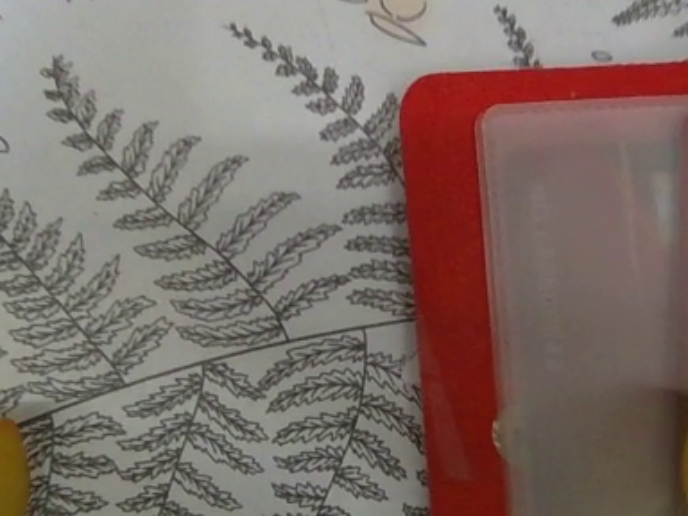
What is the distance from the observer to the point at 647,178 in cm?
10.6

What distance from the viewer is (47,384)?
104 millimetres

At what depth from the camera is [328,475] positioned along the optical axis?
106mm

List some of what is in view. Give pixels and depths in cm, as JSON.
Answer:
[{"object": "card holder", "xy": [452, 353], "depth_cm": 10.5}]

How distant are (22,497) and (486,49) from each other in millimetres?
95

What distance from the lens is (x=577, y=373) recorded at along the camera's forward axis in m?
0.10

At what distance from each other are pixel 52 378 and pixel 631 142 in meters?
0.09

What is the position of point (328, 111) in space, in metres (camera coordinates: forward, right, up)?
(0.109, -0.002, 0.023)

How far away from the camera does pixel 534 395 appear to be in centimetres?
10.5

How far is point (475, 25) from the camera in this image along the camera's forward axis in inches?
4.35

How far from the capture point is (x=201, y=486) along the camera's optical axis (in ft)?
0.34

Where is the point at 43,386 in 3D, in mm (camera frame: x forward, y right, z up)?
(104, -44, -19)

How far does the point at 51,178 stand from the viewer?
10.6 centimetres

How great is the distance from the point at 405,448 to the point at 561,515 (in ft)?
0.08

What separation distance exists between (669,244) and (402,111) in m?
0.04
